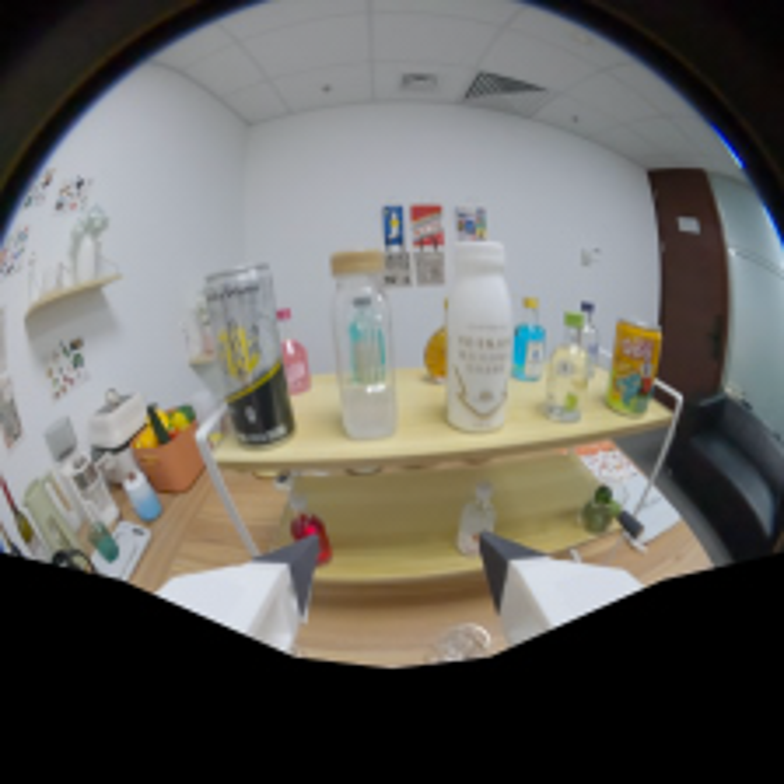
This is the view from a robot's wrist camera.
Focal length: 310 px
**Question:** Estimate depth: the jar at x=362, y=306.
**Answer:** 20.6cm

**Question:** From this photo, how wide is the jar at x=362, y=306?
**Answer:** 3.8cm

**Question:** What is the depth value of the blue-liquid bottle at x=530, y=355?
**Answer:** 32.5cm

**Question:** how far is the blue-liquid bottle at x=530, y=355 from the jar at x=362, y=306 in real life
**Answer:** 21.6cm

